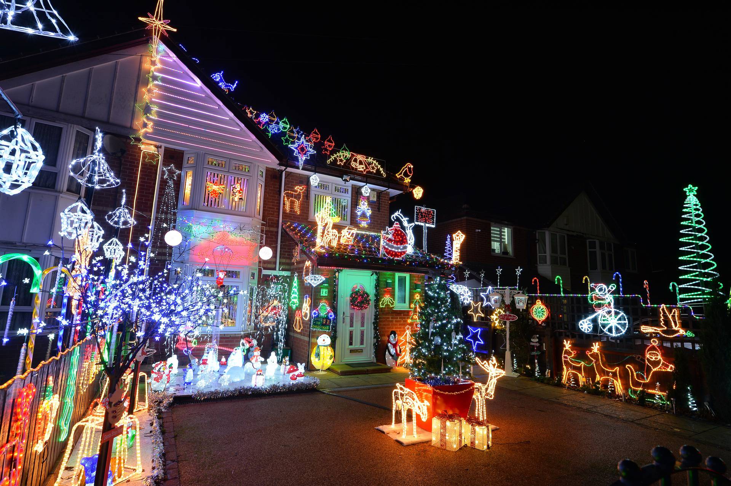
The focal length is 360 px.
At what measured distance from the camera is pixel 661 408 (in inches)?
334

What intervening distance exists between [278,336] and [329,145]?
725 centimetres

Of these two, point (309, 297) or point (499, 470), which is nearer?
point (499, 470)

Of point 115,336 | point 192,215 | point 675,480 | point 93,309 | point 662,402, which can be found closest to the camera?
point 93,309

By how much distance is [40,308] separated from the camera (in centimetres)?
823

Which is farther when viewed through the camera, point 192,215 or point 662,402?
point 192,215

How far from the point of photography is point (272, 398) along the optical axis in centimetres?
859

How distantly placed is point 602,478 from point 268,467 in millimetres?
4567

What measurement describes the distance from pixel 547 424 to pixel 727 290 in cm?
789

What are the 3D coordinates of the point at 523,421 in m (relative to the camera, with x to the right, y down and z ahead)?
(3.20, 3.63, 7.34)

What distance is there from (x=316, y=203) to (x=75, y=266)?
8.19 metres

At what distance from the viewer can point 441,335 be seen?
694cm

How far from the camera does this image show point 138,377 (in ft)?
21.1

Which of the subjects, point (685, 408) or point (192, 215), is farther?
point (192, 215)

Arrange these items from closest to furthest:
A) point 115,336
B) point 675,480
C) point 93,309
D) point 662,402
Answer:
1. point 93,309
2. point 675,480
3. point 115,336
4. point 662,402

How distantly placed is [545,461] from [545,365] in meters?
6.72

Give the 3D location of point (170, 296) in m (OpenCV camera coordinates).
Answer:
(-2.78, 0.76, 5.17)

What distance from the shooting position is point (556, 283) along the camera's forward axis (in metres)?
20.5

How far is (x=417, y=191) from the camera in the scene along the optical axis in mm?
14781

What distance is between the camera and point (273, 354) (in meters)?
10.0

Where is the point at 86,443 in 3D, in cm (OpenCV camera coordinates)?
(-375, 271, 488)

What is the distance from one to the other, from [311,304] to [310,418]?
4541 mm

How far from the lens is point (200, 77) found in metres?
11.0
